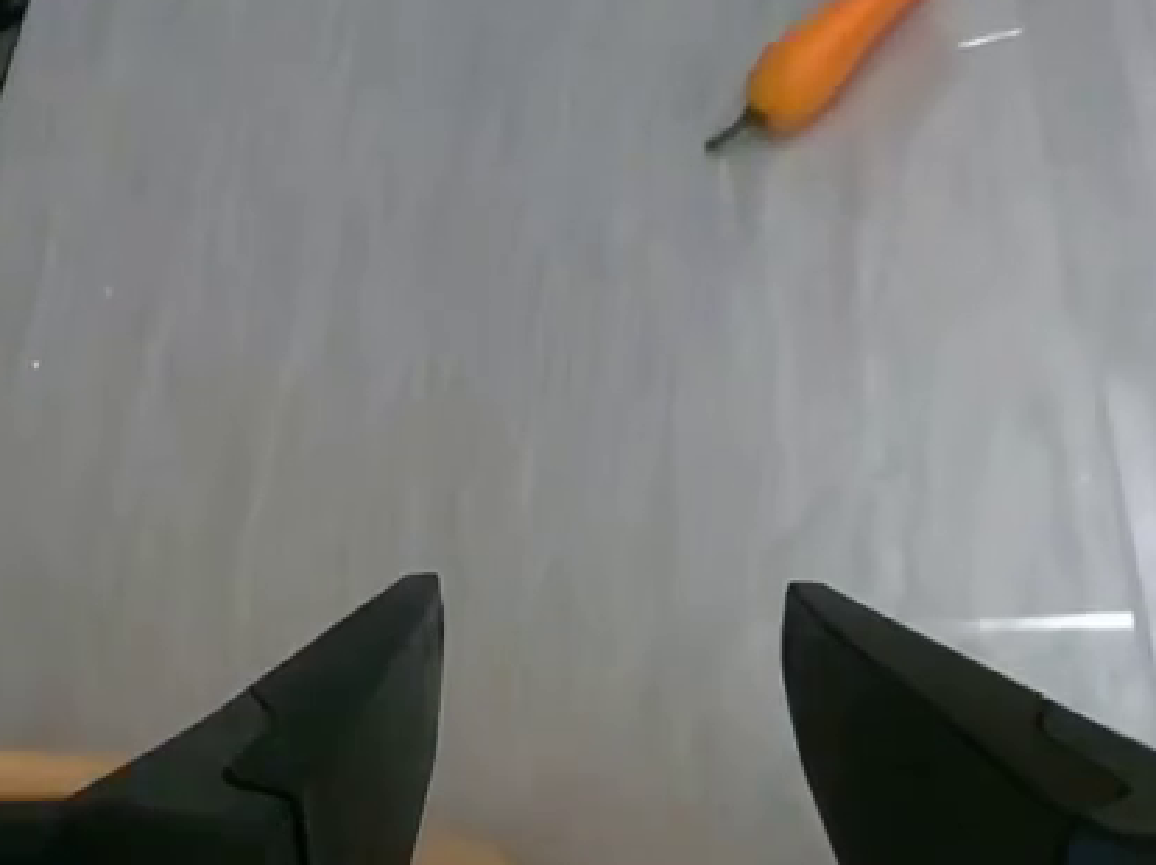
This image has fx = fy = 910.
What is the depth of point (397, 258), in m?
0.238
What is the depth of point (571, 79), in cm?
23.6
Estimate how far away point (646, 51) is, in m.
0.229
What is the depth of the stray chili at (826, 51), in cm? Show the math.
Real span ≈ 1.7 cm
Edges: (793, 23), (852, 74)
Span in pixels = √((852 − 793)² + (74 − 23)²) = 78 px
Depth = focal length × real span ÷ span in pixels = 910 × 1.7 ÷ 78 = 19.8 cm
